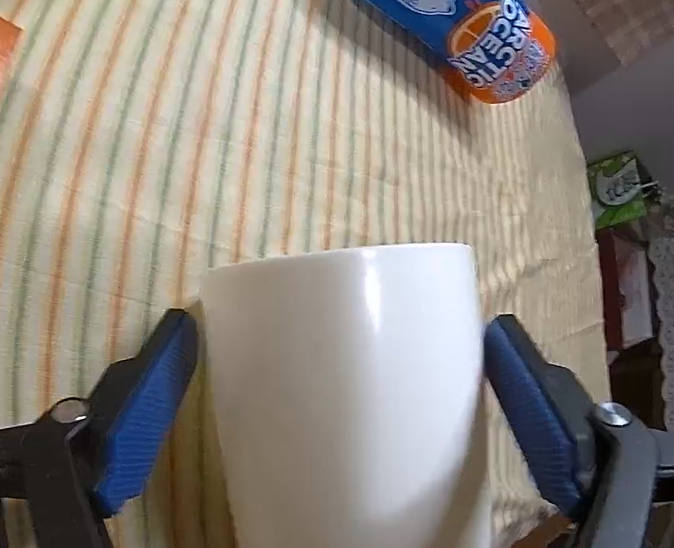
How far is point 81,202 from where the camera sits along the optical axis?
0.117m

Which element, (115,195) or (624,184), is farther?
(624,184)

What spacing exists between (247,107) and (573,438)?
0.147 m

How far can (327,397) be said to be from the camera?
0.091 m

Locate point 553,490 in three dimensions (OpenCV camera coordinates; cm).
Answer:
(4.0, 4.2, 7.4)

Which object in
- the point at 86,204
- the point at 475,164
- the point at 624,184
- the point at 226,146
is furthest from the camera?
the point at 624,184

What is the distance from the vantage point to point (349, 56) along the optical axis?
0.661 feet

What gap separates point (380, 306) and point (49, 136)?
0.104m

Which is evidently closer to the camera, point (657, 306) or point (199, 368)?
point (199, 368)

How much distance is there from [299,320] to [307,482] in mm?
35

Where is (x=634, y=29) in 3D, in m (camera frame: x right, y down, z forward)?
(0.307, -0.234, 0.350)

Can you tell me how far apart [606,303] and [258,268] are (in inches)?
27.07

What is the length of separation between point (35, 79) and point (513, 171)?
0.275 m

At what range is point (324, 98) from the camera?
0.186 metres

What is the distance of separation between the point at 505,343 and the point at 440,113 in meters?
0.177

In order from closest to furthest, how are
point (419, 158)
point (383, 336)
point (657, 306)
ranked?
1. point (383, 336)
2. point (419, 158)
3. point (657, 306)

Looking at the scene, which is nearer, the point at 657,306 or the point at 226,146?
the point at 226,146

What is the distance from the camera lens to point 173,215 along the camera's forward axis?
0.136m

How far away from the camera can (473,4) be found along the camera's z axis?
0.643 ft

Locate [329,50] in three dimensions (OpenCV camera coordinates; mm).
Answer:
(-3, -101, 193)

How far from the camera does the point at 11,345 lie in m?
0.099

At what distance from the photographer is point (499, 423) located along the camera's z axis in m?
0.234

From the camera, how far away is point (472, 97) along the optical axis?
0.275m
